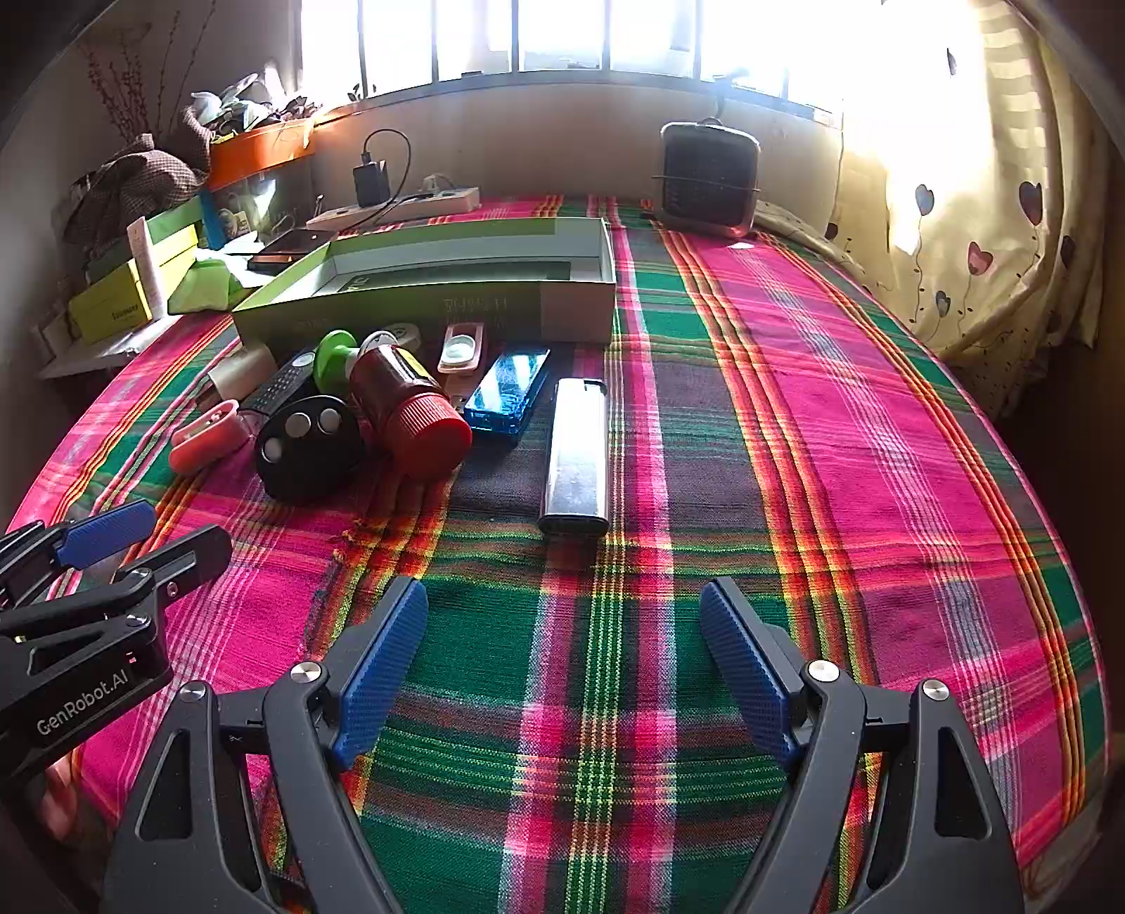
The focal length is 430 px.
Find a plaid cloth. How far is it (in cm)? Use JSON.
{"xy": [809, 436], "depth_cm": 17.3}
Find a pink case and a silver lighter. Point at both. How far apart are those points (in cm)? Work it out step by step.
Pink case: pixel (204, 436), depth ≈ 15.3 cm
Silver lighter: pixel (577, 457), depth ≈ 14.9 cm
Gap in the image plane ≈ 17.4 cm
Depth gap = 15.3 − 14.9 = 0.4 cm
Straight-line distance = √(gap in the image plane² + depth gap²) = √(17.4² + 0.4²) = 17.4 cm
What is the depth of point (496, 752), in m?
0.090
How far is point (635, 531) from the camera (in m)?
0.140
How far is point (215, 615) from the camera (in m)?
0.110
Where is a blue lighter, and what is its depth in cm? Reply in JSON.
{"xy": [510, 390], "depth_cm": 17.1}
